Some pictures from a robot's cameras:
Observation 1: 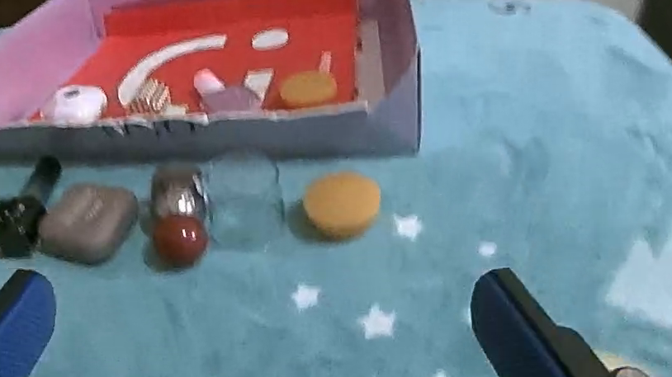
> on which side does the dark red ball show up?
left
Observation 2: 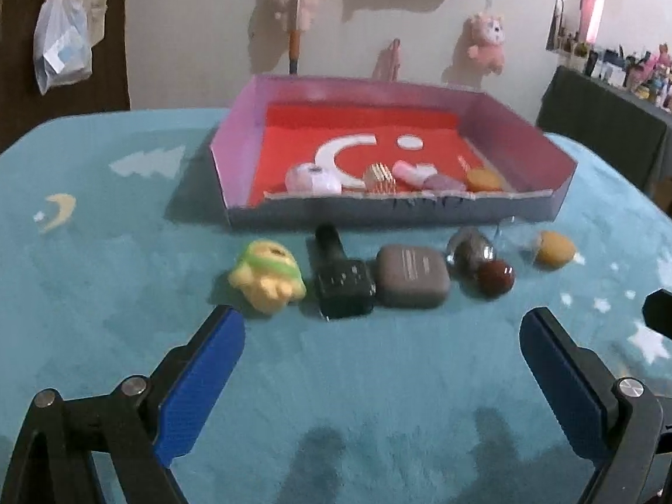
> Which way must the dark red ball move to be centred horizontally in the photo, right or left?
left
